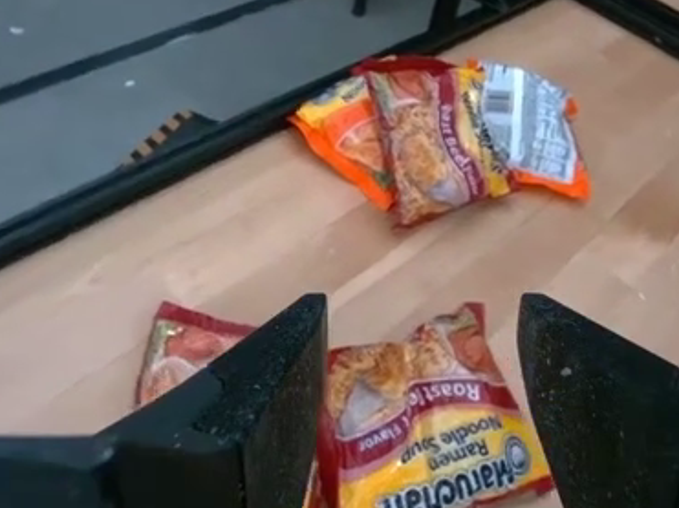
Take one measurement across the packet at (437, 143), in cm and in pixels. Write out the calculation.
True size ≈ 12.5 cm
Endpoints: (414, 58), (455, 208)
Size in pixels = √((455 − 414)² + (208 − 58)²) = 156 px
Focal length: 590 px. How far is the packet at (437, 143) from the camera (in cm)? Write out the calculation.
Depth = focal length × true size ÷ size in pixels = 590 × 12.5 ÷ 156 = 47.3 cm
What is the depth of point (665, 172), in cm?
55.1
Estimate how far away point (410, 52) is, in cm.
58.6
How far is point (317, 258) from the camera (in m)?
0.42
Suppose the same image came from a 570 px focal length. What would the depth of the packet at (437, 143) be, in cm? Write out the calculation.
Depth = focal length × true size ÷ size in pixels = 570 × 12.5 ÷ 156 = 45.7 cm
